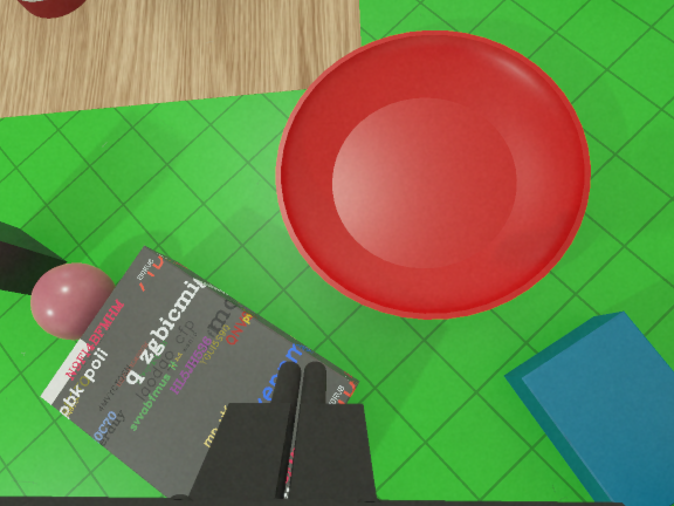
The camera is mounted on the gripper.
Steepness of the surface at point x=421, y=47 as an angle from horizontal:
44°
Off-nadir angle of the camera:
14°
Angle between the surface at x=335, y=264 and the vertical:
54°
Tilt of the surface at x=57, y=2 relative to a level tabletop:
90°
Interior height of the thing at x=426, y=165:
1.9 centimetres
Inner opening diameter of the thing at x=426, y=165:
15.8 centimetres
